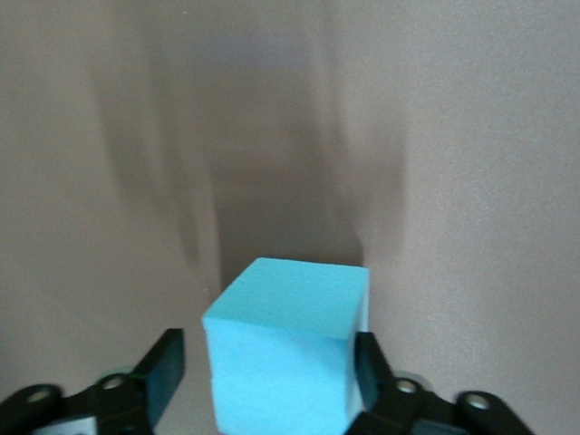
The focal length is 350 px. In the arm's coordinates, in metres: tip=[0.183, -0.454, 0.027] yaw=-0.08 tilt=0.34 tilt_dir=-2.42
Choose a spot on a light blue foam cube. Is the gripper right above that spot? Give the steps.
Light blue foam cube: pixel (285, 349)
Spot straight below the gripper: (270, 354)
Offset right in the picture ≈ 0.014 m
Offset up in the picture ≈ 0.024 m
Picture right, in the arm's axes = (cos(yaw), sin(yaw)) = (cos(-0.08), sin(-0.08)) = (0.997, -0.080)
Picture up, in the arm's axes = (-sin(yaw), cos(yaw)) = (0.080, 0.997)
Move = offset right × picture right + offset up × picture up = 0.014 × (0.997, -0.080) + 0.024 × (0.080, 0.997) = (0.016, 0.023) m
Target = tip + move = (0.183, -0.454) + (0.016, 0.023) = (0.199, -0.431) m
Length of the move = √(0.016² + 0.023²) = 0.028 m
Lined up (within 0.02 m)? 0.028 ≥ 0.02, so no
